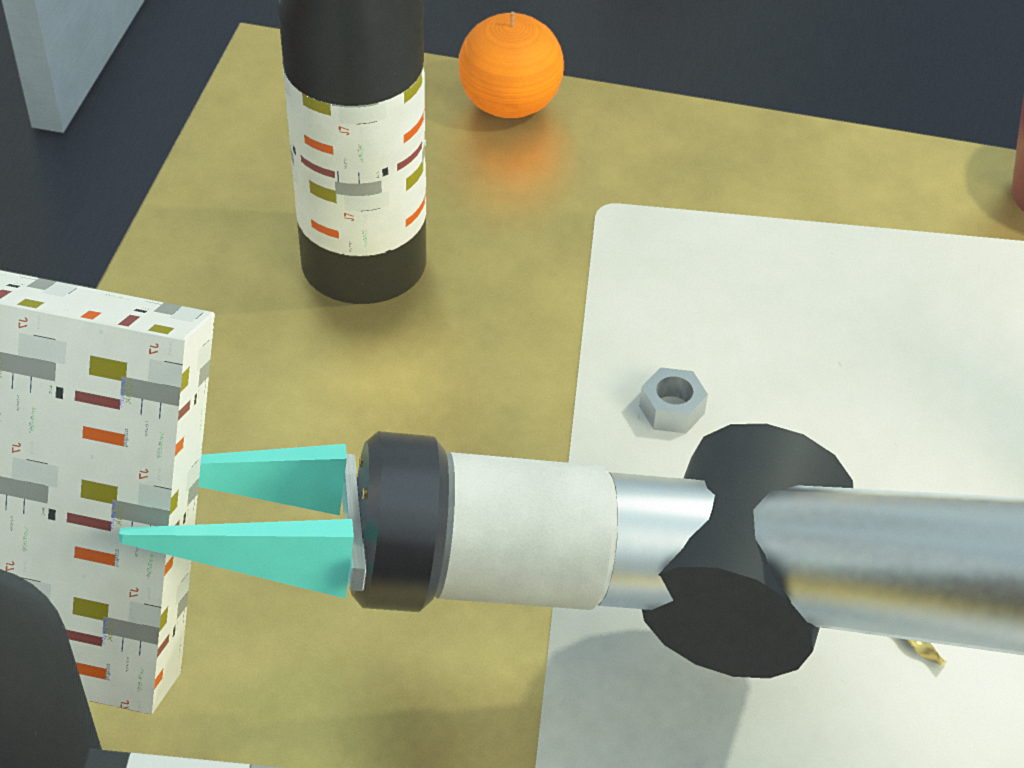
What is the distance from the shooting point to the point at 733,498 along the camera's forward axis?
0.77 metres

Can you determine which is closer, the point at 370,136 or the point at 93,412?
the point at 93,412

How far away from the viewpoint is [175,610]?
0.76 m

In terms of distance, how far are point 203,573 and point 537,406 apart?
0.21 meters

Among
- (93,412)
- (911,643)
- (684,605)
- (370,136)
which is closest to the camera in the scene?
(93,412)

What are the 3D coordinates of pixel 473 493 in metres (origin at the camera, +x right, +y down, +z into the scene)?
(-0.017, 0.047, 0.745)

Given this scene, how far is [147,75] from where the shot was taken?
227.3 cm

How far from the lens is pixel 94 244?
2.06m

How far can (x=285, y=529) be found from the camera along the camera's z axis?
719 millimetres

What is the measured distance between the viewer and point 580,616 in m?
0.88

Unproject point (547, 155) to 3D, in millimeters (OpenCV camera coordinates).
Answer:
(23, -147, 1112)

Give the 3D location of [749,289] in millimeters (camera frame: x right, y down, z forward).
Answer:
(142, -57, 1036)

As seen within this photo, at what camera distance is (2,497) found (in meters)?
0.73

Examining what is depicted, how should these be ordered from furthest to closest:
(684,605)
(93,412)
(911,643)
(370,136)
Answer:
(370,136) → (911,643) → (684,605) → (93,412)

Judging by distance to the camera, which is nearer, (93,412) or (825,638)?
(93,412)

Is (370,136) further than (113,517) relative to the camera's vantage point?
Yes

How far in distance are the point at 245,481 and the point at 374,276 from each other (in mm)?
247

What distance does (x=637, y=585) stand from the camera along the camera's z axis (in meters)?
0.76

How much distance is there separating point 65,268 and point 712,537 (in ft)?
4.71

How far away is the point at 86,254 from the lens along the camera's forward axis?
205.0 centimetres

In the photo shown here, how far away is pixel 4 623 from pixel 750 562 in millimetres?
324

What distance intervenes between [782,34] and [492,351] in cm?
149.6

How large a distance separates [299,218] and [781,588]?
39.6cm
